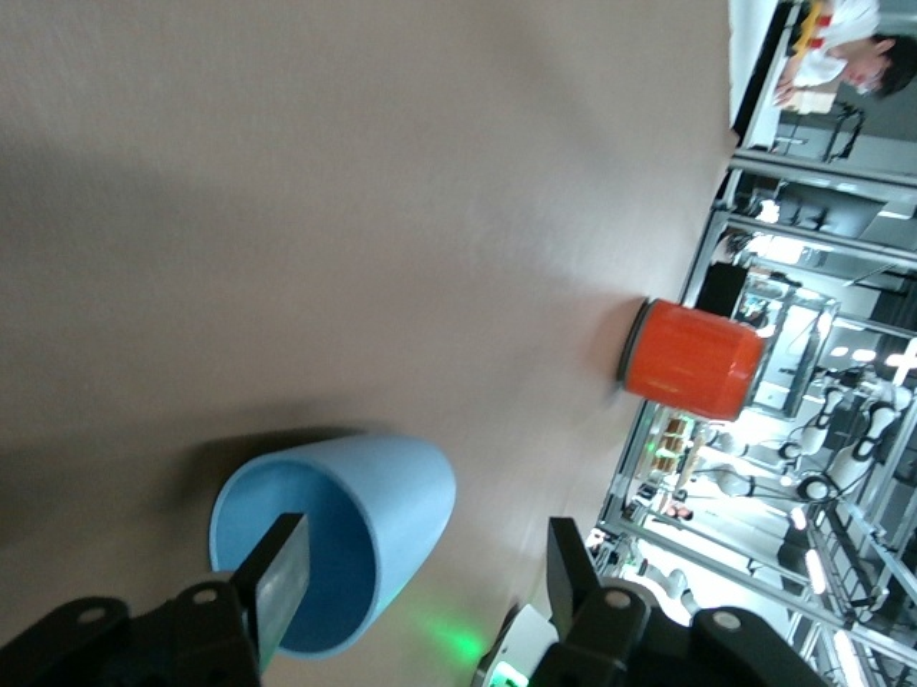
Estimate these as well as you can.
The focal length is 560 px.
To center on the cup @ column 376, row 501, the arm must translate left.
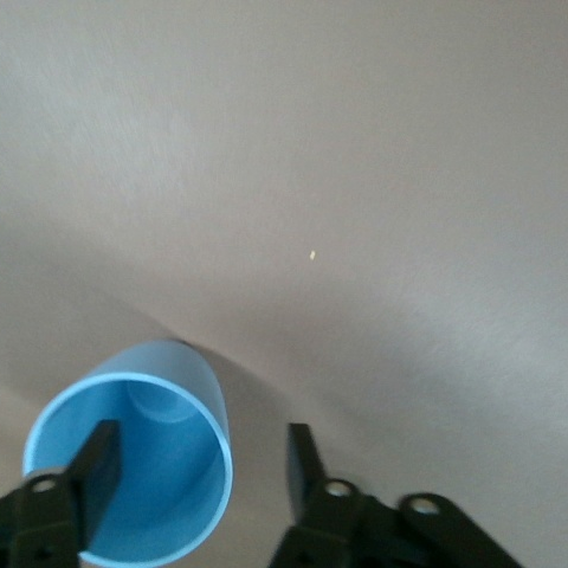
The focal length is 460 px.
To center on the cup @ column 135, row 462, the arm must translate left.
